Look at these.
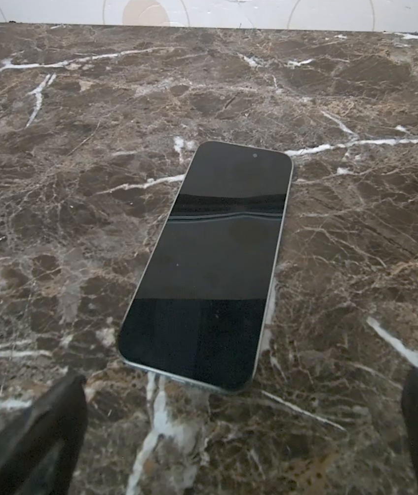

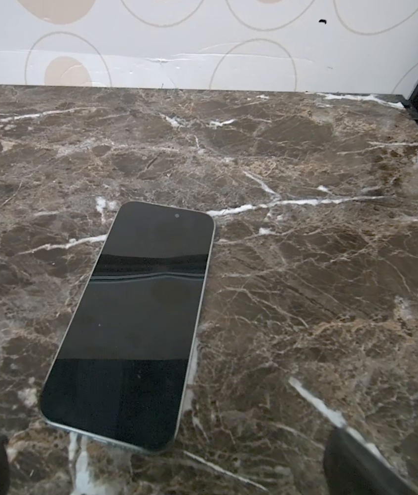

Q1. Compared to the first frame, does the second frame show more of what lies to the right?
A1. yes

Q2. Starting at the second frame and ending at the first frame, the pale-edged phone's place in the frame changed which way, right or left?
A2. right

